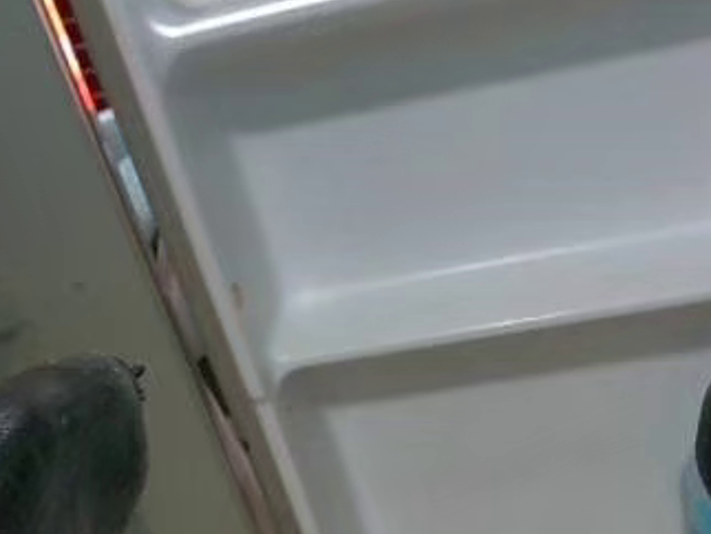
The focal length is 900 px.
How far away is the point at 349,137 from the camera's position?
1.734ft

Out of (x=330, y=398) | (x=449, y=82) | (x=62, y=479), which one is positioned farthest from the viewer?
(x=330, y=398)

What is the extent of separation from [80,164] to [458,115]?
22.2 cm

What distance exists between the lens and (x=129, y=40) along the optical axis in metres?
0.499

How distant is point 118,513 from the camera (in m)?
0.097

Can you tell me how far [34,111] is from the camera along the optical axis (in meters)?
0.534

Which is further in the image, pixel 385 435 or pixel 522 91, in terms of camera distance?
pixel 385 435

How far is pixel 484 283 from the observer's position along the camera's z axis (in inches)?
21.67

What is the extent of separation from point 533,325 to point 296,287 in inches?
6.09

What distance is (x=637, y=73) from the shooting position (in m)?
0.496

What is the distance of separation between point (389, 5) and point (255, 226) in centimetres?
16.2

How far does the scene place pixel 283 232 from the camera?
56.9 cm

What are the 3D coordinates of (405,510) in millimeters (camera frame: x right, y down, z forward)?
(36, 183, 668)

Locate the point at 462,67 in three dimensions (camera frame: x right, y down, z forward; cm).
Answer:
(5.7, -10.6, 49.4)

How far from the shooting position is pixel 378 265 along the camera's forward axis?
1.871ft

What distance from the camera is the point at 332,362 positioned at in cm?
56.6

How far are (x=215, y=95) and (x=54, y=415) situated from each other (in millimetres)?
462

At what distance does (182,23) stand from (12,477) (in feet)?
1.514

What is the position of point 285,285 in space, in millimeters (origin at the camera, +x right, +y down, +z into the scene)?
(-45, 13, 584)

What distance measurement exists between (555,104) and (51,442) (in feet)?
1.514

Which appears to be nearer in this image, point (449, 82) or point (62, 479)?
point (62, 479)

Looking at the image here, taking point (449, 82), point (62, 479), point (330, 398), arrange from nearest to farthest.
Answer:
point (62, 479)
point (449, 82)
point (330, 398)
